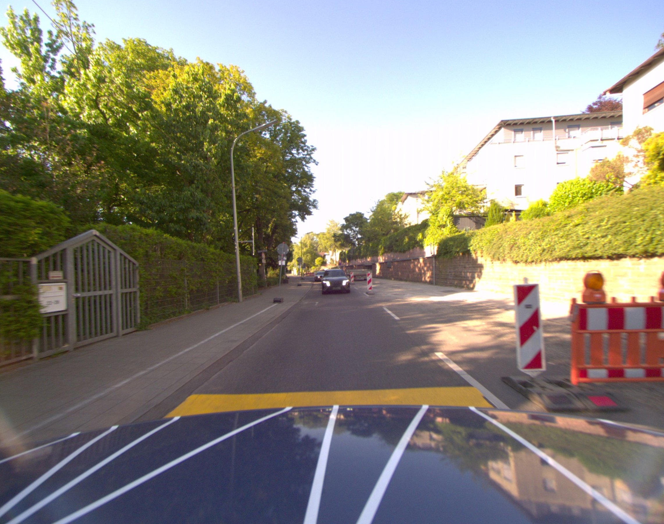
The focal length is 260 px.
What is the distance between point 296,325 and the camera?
27.5 feet

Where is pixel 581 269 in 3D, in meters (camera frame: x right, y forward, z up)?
(8.18, 8.51, -0.27)

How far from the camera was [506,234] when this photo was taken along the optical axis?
510 inches

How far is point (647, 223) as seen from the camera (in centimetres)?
643

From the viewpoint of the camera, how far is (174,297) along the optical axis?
8.63 metres

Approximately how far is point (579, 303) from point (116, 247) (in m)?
13.9

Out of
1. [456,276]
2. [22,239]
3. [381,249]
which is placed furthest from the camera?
[381,249]

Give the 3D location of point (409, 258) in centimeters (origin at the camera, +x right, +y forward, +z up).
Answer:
(851, 2901, 33)

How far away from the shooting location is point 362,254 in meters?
51.2

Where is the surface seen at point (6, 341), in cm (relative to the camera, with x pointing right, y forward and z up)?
(-493, 404, -121)

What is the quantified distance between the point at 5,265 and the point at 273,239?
26.5 metres

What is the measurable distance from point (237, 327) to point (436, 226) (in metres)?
18.7

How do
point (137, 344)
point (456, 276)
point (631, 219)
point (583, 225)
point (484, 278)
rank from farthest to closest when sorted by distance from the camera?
1. point (456, 276)
2. point (484, 278)
3. point (583, 225)
4. point (631, 219)
5. point (137, 344)

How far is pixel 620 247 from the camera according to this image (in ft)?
22.9

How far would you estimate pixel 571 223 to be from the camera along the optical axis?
8.92 metres

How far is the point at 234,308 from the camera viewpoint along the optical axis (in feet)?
37.3

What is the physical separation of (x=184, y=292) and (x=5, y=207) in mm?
5190

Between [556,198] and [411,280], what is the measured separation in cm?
1281

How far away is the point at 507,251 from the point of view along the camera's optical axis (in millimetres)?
12043

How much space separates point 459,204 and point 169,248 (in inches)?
792

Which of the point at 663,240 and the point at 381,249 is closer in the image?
the point at 663,240

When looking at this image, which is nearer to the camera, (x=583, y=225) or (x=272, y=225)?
(x=583, y=225)

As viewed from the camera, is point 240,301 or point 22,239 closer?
point 22,239
